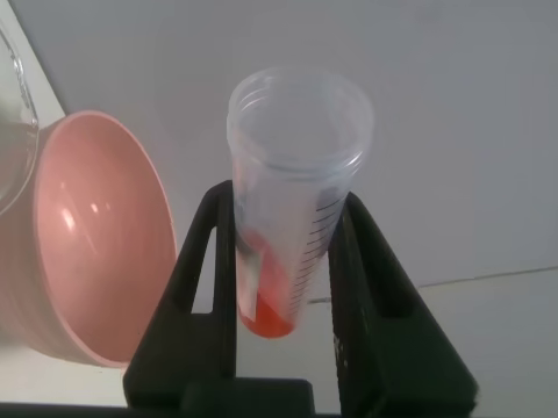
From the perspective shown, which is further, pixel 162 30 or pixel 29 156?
pixel 162 30

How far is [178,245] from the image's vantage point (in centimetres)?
36.6

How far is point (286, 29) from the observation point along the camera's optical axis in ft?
0.889

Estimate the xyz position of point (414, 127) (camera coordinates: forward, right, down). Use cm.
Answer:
(31.1, 10.7, -6.5)

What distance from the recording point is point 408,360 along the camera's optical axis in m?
0.069

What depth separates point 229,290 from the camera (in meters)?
0.082

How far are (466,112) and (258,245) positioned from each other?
263 mm

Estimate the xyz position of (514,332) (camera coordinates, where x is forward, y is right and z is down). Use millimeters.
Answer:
(436, 260, 138)

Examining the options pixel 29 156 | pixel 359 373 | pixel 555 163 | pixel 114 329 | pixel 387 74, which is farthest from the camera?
pixel 555 163

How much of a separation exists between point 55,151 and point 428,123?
0.894ft

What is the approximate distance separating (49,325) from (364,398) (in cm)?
14.5

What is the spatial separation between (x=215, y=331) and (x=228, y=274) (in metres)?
0.017

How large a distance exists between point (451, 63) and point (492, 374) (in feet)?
1.266

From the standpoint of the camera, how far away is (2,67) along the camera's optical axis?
0.239 metres

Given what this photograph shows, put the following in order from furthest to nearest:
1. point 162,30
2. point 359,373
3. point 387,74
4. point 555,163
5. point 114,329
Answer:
point 555,163 > point 387,74 > point 162,30 > point 114,329 > point 359,373

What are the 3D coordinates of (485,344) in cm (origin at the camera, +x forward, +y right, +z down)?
(44.8, 23.5, 15.5)

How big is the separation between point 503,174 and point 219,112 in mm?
245

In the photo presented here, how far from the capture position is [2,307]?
0.162 meters

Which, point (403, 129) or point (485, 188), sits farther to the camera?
point (485, 188)

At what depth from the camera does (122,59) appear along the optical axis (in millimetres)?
276

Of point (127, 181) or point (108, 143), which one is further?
point (127, 181)

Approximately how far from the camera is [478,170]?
13.04 inches

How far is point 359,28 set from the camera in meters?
0.272
